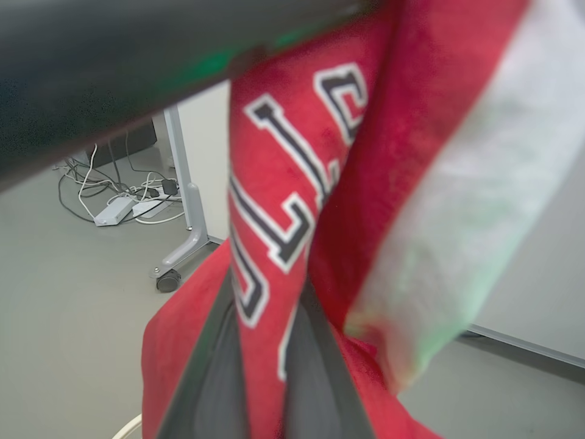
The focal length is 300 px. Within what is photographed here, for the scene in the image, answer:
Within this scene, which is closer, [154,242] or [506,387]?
[506,387]

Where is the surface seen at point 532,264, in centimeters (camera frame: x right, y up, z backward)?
(38.3, -7.2, -49.5)

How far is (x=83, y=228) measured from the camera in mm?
1049

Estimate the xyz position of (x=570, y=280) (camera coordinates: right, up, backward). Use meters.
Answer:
(0.432, -0.095, -0.479)

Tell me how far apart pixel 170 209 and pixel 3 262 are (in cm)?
56.7

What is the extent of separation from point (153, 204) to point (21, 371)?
705 mm

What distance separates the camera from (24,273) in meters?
0.829

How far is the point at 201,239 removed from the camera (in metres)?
0.853

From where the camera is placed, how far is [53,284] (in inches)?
31.26

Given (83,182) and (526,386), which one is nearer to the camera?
(526,386)

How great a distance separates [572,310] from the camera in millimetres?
498

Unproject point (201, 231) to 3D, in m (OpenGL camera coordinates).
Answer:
(-0.266, -0.034, -0.849)

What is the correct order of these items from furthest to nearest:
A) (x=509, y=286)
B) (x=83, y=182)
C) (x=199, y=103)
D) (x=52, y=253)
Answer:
(x=83, y=182) > (x=52, y=253) > (x=199, y=103) > (x=509, y=286)

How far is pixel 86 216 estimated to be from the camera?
3.659 ft

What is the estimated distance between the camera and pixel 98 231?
1.034 meters

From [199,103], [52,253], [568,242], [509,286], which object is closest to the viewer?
[568,242]

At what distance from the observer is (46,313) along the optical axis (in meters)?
0.703

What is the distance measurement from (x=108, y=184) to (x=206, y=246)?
0.777 m

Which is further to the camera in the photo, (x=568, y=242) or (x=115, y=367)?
(x=115, y=367)

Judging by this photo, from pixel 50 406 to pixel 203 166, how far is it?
58.9 cm

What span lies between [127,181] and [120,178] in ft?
0.184

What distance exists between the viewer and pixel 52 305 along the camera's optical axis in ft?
2.387

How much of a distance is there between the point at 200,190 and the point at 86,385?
0.501m
